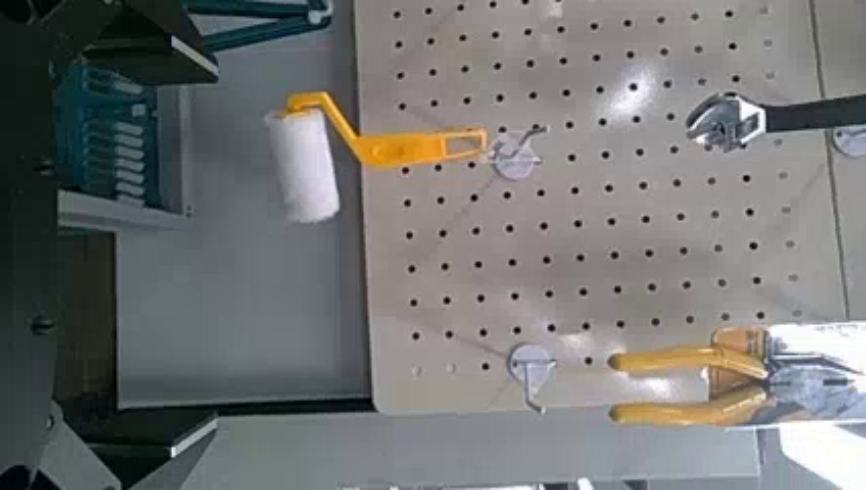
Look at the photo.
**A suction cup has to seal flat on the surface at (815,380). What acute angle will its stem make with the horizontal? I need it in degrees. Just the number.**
87

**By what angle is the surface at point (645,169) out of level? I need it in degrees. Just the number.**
0

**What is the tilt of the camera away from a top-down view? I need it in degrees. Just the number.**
5

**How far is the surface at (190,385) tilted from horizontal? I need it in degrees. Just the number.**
0

